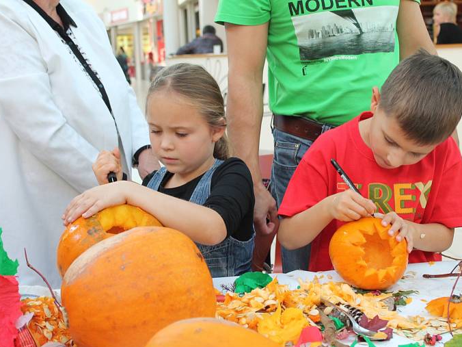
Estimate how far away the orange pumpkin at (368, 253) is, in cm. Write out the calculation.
Edge pixels: (328, 252), (408, 252)
Real size: about 19.4 cm
Size in pixels = 408 - 328 = 80 px
Focal length: about 560 px
Depth = focal length * real size / size in pixels = 560 * 19.4 / 80 = 135.8 cm
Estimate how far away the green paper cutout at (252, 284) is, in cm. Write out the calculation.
Edge pixels: (233, 289), (271, 277)
Real size: about 9.7 cm
Size in pixels = sqrt((271 - 233)^2 + (289 - 277)^2) = 40 px
Depth = focal length * real size / size in pixels = 560 * 9.7 / 40 = 135.8 cm
